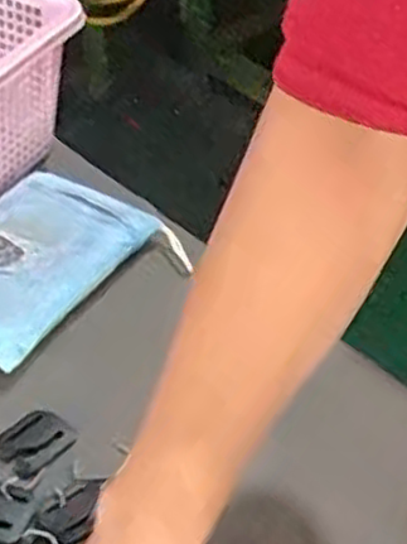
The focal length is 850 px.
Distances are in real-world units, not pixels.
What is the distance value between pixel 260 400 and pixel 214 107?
1721 millimetres

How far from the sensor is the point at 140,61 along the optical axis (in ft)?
6.018

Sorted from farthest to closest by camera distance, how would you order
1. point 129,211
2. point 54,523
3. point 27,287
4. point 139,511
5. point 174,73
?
point 174,73, point 129,211, point 27,287, point 54,523, point 139,511

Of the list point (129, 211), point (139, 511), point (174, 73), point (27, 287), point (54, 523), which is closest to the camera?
point (139, 511)

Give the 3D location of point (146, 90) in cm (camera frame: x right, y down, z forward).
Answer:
(-12.1, -39.3, 187.0)

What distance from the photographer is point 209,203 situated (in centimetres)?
208.6

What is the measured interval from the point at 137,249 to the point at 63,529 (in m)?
0.222

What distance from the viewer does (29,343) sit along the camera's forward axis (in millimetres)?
551

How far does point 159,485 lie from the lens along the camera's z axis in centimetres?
33.5

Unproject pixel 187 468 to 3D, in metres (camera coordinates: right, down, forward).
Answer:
(-0.006, 0.078, 0.338)

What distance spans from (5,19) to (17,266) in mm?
240

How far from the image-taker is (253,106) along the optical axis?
2079mm

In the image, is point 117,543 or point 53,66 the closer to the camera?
point 117,543

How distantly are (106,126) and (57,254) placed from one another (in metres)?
1.284

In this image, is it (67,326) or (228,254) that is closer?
(228,254)

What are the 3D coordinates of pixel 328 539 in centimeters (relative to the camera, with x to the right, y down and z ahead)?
(6.9, 14.9, 46.8)

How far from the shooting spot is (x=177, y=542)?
337 millimetres

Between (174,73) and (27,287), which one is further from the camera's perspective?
(174,73)

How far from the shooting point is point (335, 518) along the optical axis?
1.560ft

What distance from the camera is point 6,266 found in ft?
1.911

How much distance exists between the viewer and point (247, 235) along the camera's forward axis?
0.346m

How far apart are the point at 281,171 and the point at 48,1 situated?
382 millimetres

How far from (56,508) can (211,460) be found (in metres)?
0.171
